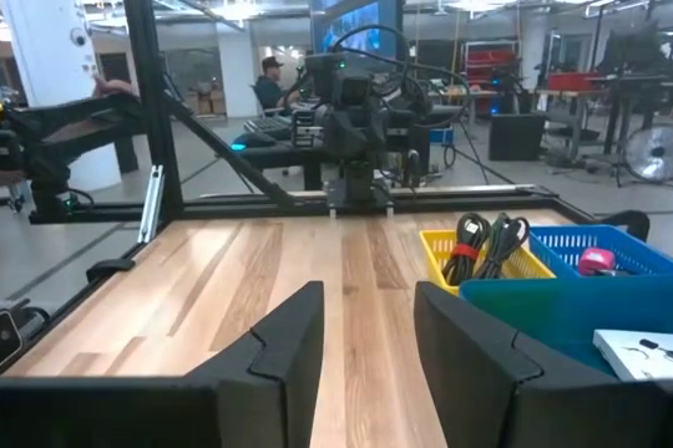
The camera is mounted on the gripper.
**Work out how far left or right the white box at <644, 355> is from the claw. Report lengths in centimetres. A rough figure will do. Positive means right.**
25

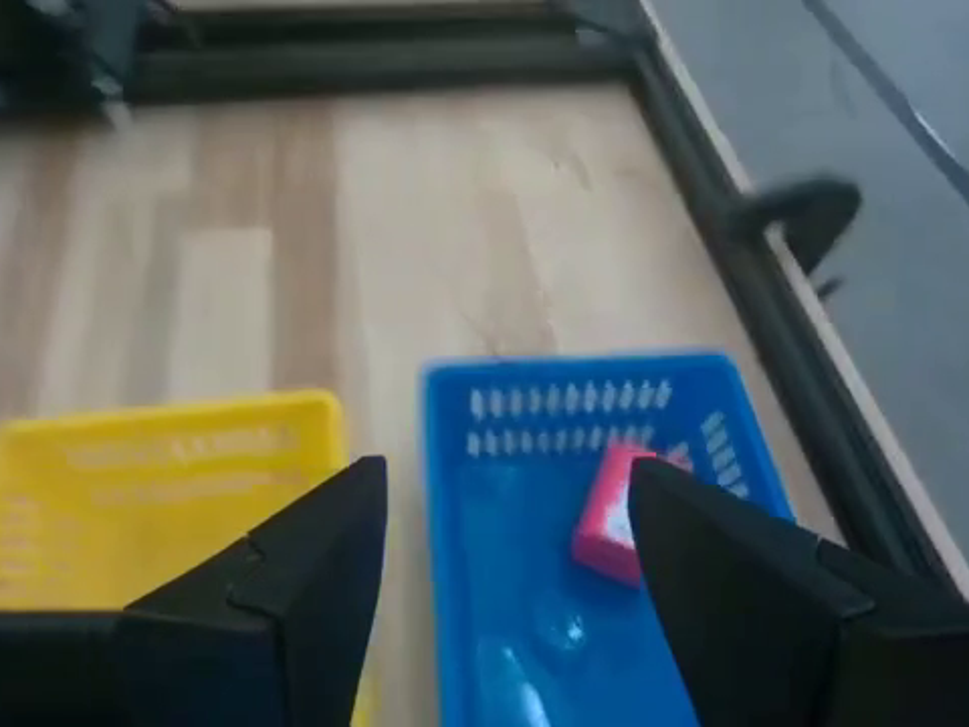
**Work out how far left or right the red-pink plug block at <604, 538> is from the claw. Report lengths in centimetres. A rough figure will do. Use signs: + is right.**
4

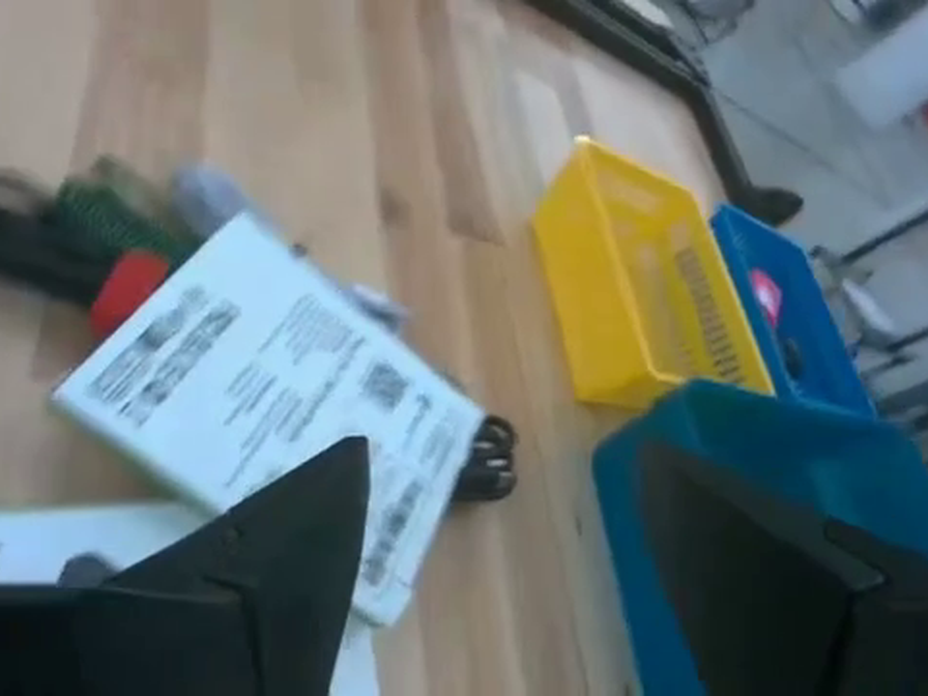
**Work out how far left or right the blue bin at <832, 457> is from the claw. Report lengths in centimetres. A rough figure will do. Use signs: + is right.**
26

